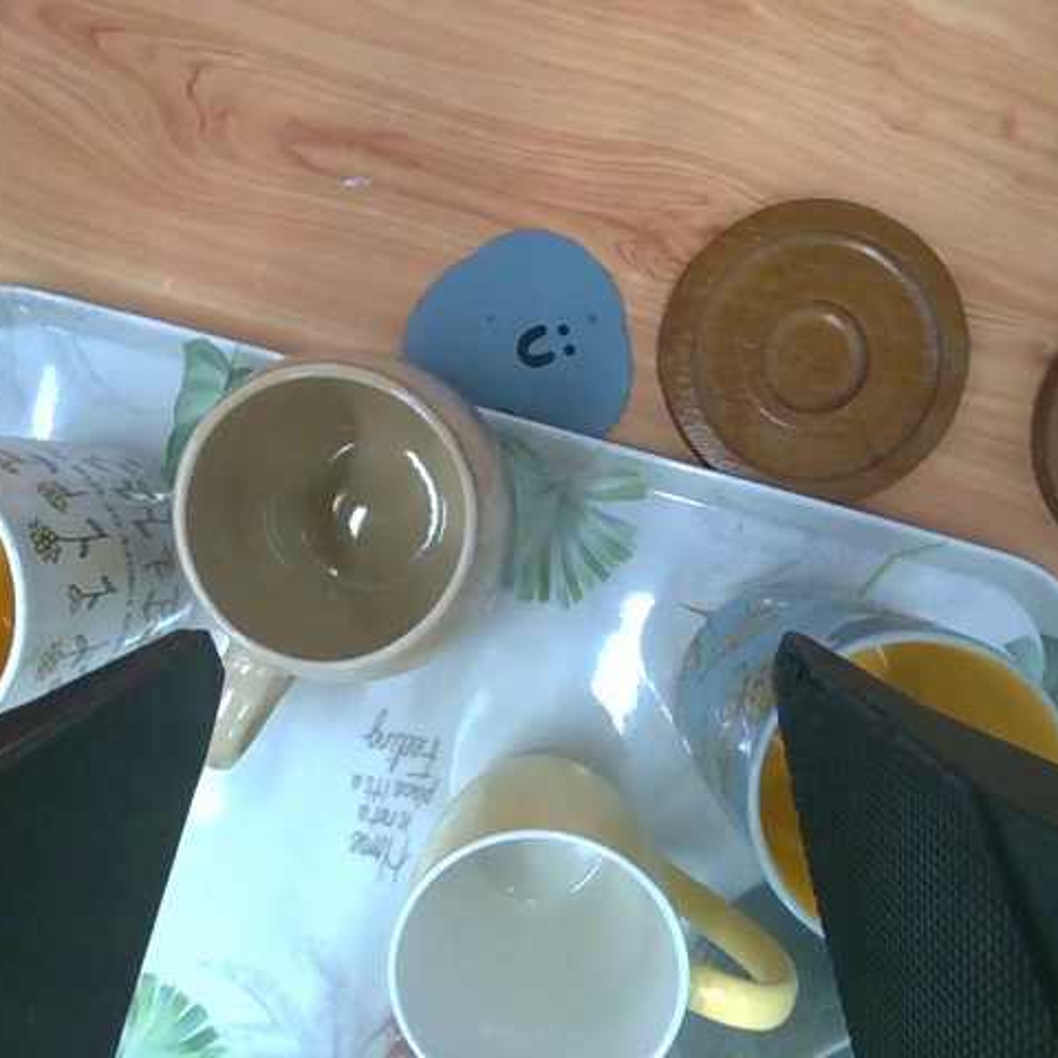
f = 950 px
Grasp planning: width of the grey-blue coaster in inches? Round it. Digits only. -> 3
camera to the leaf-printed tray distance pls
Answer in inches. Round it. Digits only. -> 14
